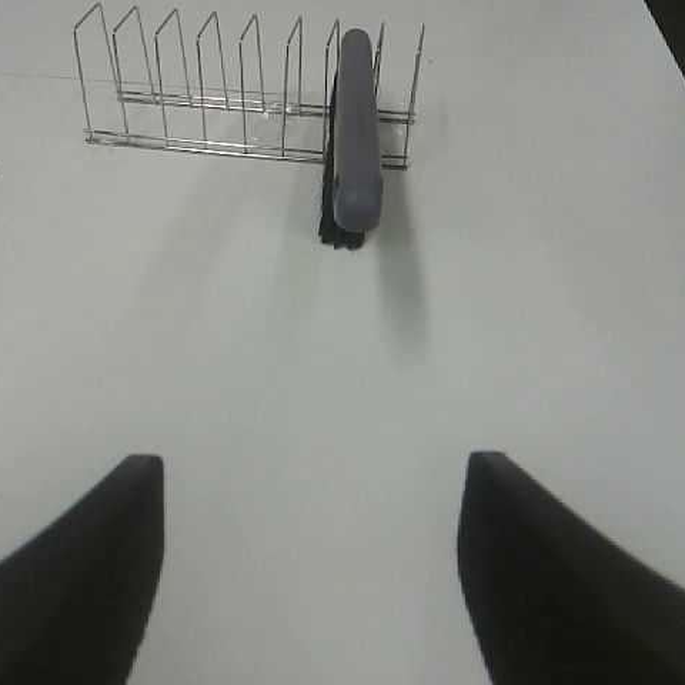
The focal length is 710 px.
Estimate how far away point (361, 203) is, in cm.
38.2
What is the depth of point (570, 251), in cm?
55.6
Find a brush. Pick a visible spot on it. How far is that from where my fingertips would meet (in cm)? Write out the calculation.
Where the fingertips would meet: at (312, 503), depth ≈ 12.0 cm
Brush: at (353, 129), depth ≈ 43.7 cm
Forward = object depth - fingertip depth = 43.7 - 12.0 = 31.7 cm
Right of the fingertips ≈ 2.5 cm
Down from the fingertips ≈ -14.7 cm
Total distance = √(forward² + right² + down²) = √(31.7² + 2.5² + (-14.7)²) = 35.0 cm
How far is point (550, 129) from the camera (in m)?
0.686
